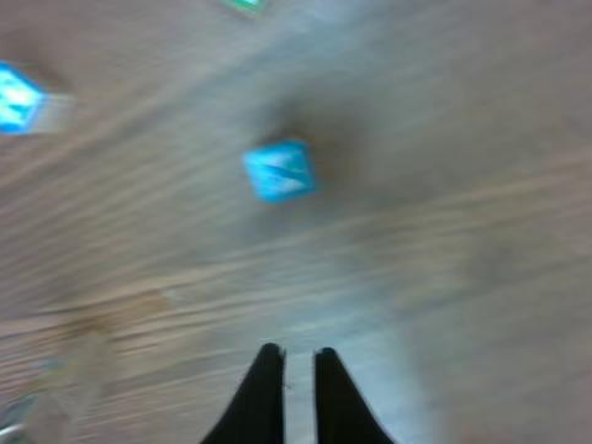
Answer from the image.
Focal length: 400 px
Between pixel (447, 48) and pixel (487, 306), the lens is nearest to pixel (447, 48).
Between pixel (426, 386) and pixel (61, 27), the lens is nearest to pixel (61, 27).
The camera sees pixel (513, 248) at a depth of 27 centimeters.
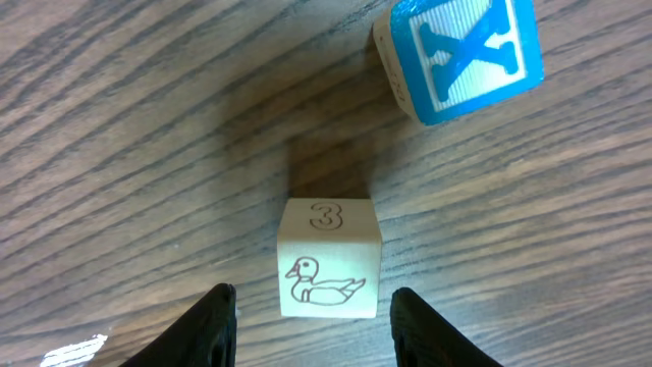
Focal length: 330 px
Between pixel (455, 336) and pixel (53, 319), the lens is nearest to pixel (455, 336).
The camera sees pixel (219, 245) at a depth of 13 centimeters.
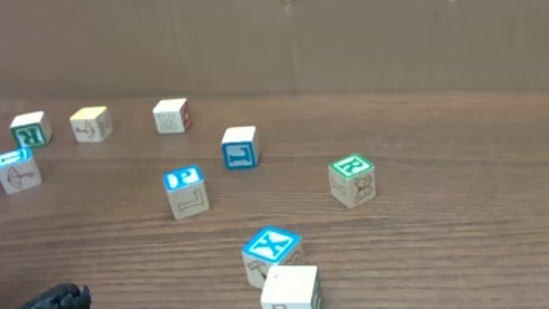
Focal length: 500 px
Between pixel (426, 263) and pixel (57, 255), the lens is nearest to pixel (426, 263).
The camera sees pixel (486, 113) at a depth of 53 centimeters.
